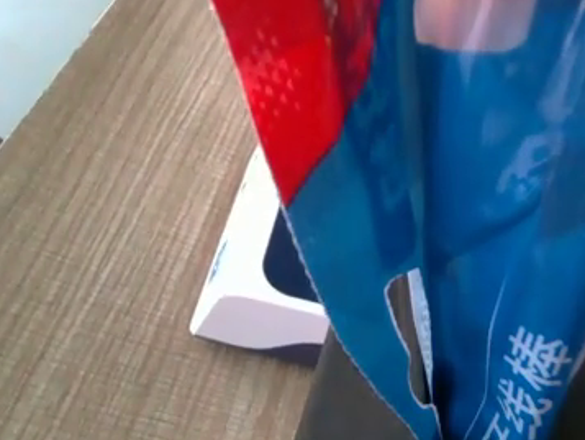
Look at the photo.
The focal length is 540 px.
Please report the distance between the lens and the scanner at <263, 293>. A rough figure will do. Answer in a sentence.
Measured from the camera, the scanner at <263, 293> is 18 cm away.
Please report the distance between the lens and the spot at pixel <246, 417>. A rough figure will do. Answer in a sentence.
Measured from the camera, the spot at pixel <246, 417> is 20 cm away.
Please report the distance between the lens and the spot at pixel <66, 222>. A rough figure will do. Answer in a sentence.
Measured from the camera, the spot at pixel <66, 222> is 22 cm away.
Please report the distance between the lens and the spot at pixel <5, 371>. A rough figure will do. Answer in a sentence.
Measured from the camera, the spot at pixel <5, 371> is 19 cm away.
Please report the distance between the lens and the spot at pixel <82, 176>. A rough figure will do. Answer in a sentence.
Measured from the camera, the spot at pixel <82, 176> is 23 cm away.
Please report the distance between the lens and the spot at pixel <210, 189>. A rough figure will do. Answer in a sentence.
Measured from the camera, the spot at pixel <210, 189> is 25 cm away.
